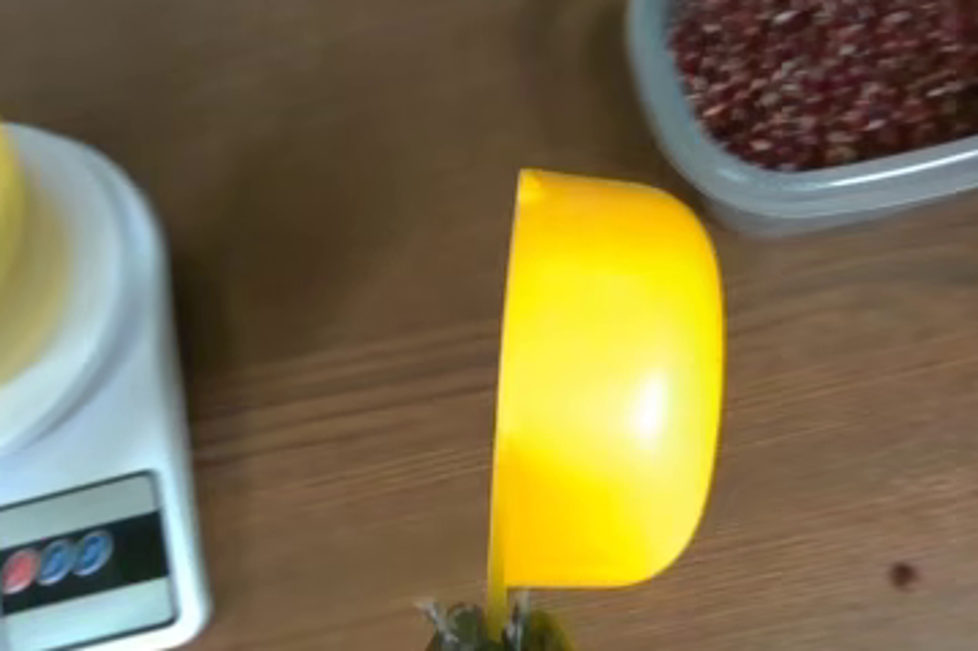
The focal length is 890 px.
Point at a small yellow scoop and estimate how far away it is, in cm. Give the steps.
Location: (614, 328)
Edge pixels: (596, 586), (624, 184)
Apparent span = √((624 - 596)² + (586 - 184)²) = 403 px
Physical span ≈ 4.6 cm
Depth = focal length · physical span / apparent span = 890 · 4.6 / 403 = 10.2 cm
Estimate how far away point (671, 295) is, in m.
0.096
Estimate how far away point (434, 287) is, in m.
0.352
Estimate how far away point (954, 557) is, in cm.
29.4
